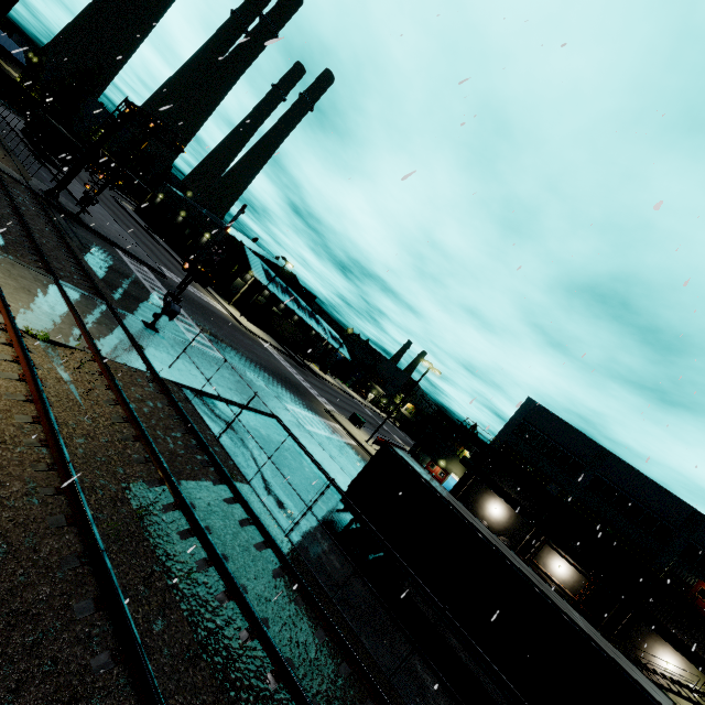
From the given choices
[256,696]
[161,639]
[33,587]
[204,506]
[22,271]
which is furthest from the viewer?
[22,271]

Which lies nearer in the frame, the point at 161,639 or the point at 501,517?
the point at 161,639

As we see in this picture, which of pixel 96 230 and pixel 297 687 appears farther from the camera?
pixel 96 230

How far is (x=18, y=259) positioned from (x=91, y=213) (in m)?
23.7

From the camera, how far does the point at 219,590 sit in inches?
265

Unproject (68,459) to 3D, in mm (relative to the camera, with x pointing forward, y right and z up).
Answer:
(6465, -5202, -1970)

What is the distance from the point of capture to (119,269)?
23203 millimetres

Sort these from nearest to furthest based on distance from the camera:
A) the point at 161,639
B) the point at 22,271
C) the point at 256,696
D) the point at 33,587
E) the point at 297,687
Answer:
the point at 33,587 < the point at 161,639 < the point at 256,696 < the point at 297,687 < the point at 22,271

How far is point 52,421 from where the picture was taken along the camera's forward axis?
699 centimetres

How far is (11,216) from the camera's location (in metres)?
16.4

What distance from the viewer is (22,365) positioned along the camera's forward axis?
8055 millimetres

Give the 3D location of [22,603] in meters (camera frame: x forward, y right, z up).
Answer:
(4.39, -4.11, -3.12)

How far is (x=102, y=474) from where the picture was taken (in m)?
7.16

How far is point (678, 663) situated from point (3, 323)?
1875 inches

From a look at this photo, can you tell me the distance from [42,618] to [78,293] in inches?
520

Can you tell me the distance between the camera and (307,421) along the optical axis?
83.7 ft

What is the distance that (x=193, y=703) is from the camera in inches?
191

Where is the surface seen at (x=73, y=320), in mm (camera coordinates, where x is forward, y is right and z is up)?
(11797, -9345, 1088)

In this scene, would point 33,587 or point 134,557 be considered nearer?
point 33,587

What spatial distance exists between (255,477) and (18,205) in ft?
65.3

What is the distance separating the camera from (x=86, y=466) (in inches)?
274

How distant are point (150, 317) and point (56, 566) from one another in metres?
16.4

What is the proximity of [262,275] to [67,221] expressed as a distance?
29.2 m
